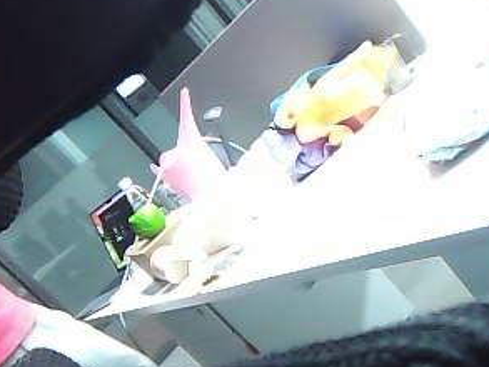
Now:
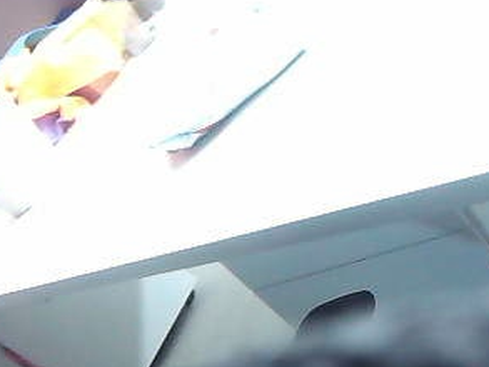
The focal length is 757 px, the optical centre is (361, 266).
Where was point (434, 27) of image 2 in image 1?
out of view
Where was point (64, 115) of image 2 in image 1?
[331, 141]
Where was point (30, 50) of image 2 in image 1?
[311, 85]
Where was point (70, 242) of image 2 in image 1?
[339, 236]
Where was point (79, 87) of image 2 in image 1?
[346, 117]
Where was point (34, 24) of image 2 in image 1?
[314, 64]
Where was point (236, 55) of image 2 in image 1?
out of view
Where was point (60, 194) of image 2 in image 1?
[328, 201]
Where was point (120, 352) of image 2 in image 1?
hidden
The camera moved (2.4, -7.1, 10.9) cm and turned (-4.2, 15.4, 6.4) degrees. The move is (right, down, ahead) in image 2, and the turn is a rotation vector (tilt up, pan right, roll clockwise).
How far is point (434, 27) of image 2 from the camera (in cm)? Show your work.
In image 1: out of view, so can't triangulate
Estimated depth ~ 64.3 cm
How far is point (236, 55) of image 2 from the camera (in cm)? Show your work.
In image 1: out of view, so can't triangulate
Estimated depth ~ 84.3 cm
